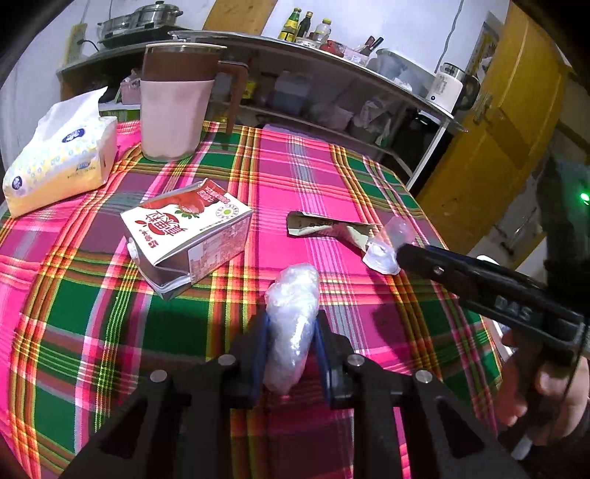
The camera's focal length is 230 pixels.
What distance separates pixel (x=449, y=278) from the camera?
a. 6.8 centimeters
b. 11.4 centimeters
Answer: b
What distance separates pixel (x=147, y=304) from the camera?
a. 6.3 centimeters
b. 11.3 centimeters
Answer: b
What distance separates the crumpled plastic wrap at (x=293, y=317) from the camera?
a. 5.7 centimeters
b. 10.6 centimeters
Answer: b
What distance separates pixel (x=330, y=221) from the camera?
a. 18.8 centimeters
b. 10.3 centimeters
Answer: a
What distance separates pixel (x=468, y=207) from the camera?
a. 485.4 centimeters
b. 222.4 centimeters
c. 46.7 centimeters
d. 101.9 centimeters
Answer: d
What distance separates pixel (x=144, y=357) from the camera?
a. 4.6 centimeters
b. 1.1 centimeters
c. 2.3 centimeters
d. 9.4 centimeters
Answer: d
